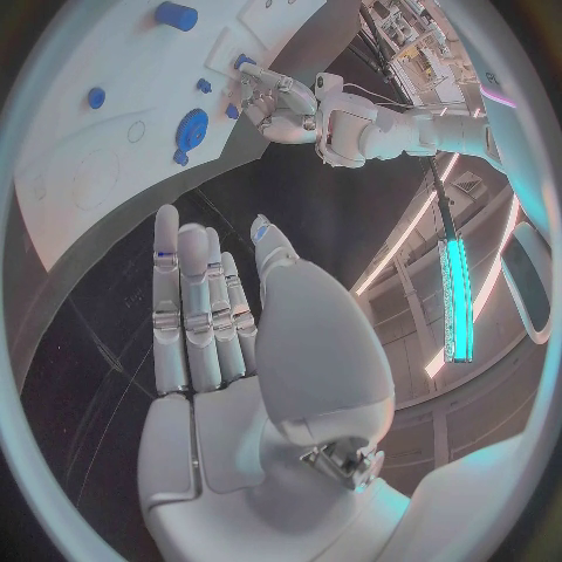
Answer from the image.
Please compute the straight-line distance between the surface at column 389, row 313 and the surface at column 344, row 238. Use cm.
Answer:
221.0
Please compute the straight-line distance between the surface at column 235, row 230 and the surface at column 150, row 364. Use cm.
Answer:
78.3
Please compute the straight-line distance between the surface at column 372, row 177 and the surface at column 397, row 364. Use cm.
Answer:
241.8
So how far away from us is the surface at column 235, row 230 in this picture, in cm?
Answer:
98.6
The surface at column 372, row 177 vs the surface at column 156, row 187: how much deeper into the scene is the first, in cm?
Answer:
75.2
